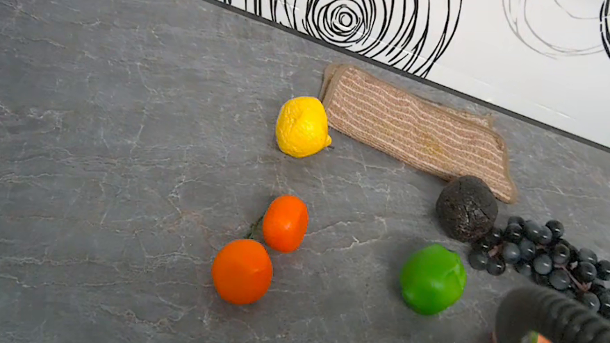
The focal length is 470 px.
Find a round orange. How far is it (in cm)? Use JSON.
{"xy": [243, 269], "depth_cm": 33.1}
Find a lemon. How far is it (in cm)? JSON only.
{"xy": [303, 122], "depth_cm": 43.4}
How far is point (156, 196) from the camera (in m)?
0.382
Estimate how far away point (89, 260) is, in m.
0.330
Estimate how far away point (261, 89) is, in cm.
51.1
